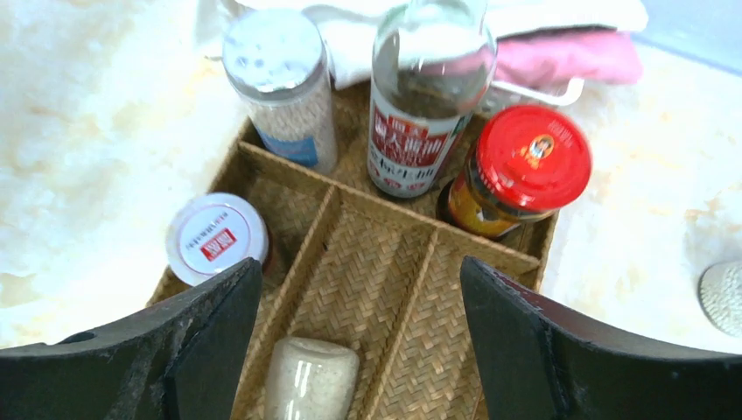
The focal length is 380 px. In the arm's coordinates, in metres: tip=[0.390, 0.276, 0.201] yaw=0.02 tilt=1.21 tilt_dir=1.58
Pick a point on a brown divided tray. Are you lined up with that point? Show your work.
Brown divided tray: pixel (367, 295)
Going straight down, the gripper lands at: (357, 307)
Offset right in the image ≈ 0.008 m
Offset up in the image ≈ 0.011 m
Image right, in the arm's axes = (cos(yaw), sin(yaw)) = (cos(0.02), sin(0.02)) = (1.000, 0.020)
Image up, in the arm's axes = (-sin(yaw), cos(yaw)) = (-0.020, 1.000)
Move = offset right × image right + offset up × image up = 0.008 × (1.000, 0.020) + 0.011 × (-0.020, 1.000) = (0.008, 0.011) m
New position = tip + move = (0.390, 0.276) + (0.008, 0.011) = (0.398, 0.287) m
Length of the move = √(0.008² + 0.011²) = 0.014 m
Lined up (within 0.02 m)? 0.014 < 0.02, so yes
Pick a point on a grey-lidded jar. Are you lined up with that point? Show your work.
Grey-lidded jar: pixel (274, 54)
Going straight down, the gripper lands at: (357, 307)
Offset right in the image ≈ -0.050 m
Offset up in the image ≈ 0.121 m
Image right, in the arm's axes = (cos(yaw), sin(yaw)) = (cos(0.02), sin(0.02)) = (1.000, 0.020)
Image up, in the arm's axes = (-sin(yaw), cos(yaw)) = (-0.020, 1.000)
Move = offset right × image right + offset up × image up = -0.050 × (1.000, 0.020) + 0.121 × (-0.020, 1.000) = (-0.052, 0.120) m
New position = tip + move = (0.390, 0.276) + (-0.052, 0.120) = (0.338, 0.396) m
Length of the move = √((-0.052)² + 0.120²) = 0.131 m
Lined up (within 0.02 m)? 0.131 ≥ 0.02, so no
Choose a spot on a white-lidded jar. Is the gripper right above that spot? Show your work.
White-lidded jar: pixel (217, 232)
Going straight down, the gripper lands at: (357, 307)
Offset right in the image ≈ -0.088 m
Offset up in the image ≈ 0.037 m
Image right, in the arm's axes = (cos(yaw), sin(yaw)) = (cos(0.02), sin(0.02)) = (1.000, 0.020)
Image up, in the arm's axes = (-sin(yaw), cos(yaw)) = (-0.020, 1.000)
Move = offset right × image right + offset up × image up = -0.088 × (1.000, 0.020) + 0.037 × (-0.020, 1.000) = (-0.089, 0.035) m
New position = tip + move = (0.390, 0.276) + (-0.089, 0.035) = (0.301, 0.311) m
Length of the move = √((-0.089)² + 0.035²) = 0.096 m
Lined up (within 0.02 m)? 0.096 ≥ 0.02, so no
